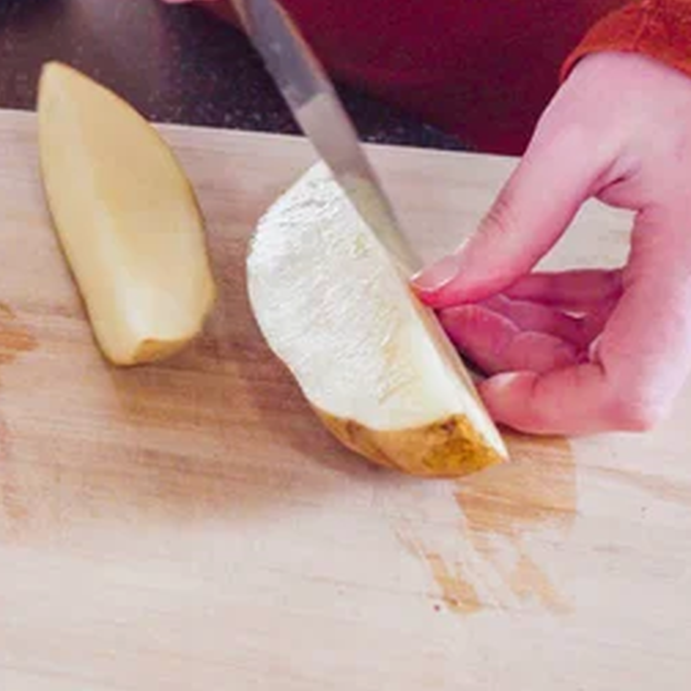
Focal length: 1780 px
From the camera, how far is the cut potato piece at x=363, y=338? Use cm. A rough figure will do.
51 centimeters
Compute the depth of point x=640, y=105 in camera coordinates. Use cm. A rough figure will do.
47 centimeters
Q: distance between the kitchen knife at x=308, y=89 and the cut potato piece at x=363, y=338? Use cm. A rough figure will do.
8 centimeters
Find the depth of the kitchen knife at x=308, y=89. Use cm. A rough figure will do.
53 centimeters
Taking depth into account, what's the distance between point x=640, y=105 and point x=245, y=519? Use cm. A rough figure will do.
15 centimeters
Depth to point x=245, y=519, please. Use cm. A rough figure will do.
47 centimeters
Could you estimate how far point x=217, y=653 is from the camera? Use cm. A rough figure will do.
44 centimeters
